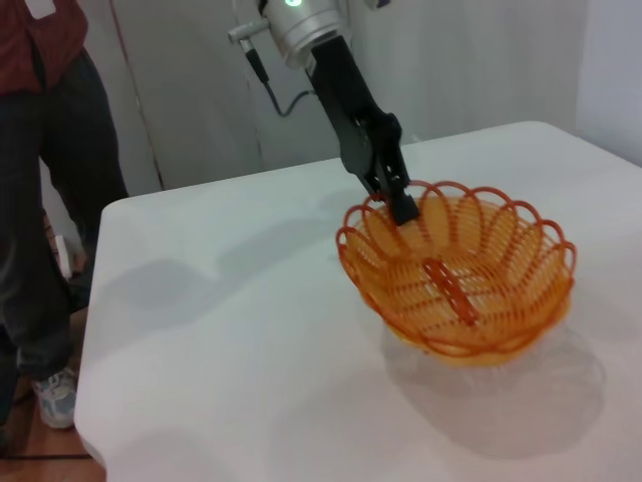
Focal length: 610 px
Would you say the person near (22, 191) sits under 24 in away from the camera?
Answer:
no
Is the spot at (341, 298) less than 9 in from the camera?
Answer:
no
Depth reading at the spot at (492, 98)? Report lengths in inches. Tell me briefly.
Answer:
About 42.7 in from the camera.
Tell me how far into the scene the spot at (466, 105) sits, measured from the camera. Report lengths in inches. Tell me briefly.
Answer:
Roughly 47.3 in from the viewpoint.
How far does the camera sit from the spot at (255, 461)? Report lengths in inches. Tell me briefly.
Answer:
15.1 in.
For this image, determine the depth of the spot at (233, 119). Report lengths in inches. Answer in a sentence.
Answer:
The spot at (233, 119) sits about 78.5 in away.
